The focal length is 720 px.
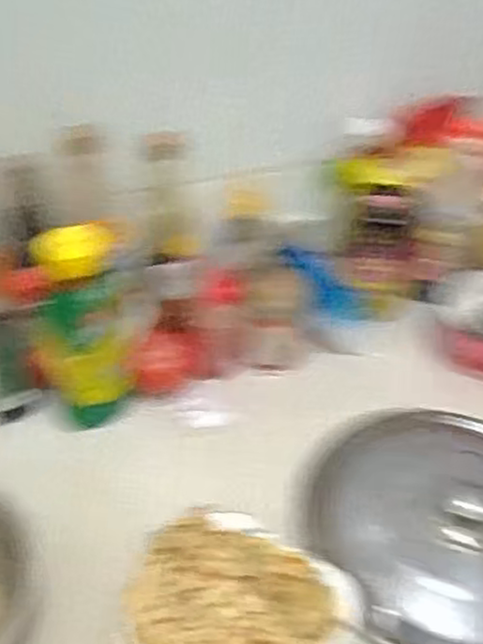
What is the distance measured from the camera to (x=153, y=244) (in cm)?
89.4

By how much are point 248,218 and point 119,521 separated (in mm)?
403

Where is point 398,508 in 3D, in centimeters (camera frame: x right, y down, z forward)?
(15.7, 19.3, 75.9)

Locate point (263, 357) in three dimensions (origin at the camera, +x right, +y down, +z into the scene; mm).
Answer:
(22, 45, 876)

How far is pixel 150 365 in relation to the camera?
83.7 cm

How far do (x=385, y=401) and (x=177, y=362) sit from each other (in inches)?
9.83

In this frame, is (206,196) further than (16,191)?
Yes

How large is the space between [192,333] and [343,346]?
0.18m

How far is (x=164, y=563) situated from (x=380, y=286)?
424 millimetres

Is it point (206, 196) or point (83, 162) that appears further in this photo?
point (206, 196)

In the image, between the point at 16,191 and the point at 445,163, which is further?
the point at 445,163

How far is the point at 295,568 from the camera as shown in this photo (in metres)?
0.66

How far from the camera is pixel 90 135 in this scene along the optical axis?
32.47 inches

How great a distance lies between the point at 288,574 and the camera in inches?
25.69

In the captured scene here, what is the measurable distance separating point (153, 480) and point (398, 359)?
0.32 m

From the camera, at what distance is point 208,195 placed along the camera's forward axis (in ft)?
3.06

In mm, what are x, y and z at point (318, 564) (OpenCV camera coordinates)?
(69, 224, 662)

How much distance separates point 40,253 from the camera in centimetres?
67.5

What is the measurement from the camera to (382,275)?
886 millimetres

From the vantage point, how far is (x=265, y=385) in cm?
88.0

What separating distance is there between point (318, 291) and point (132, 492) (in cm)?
32.1
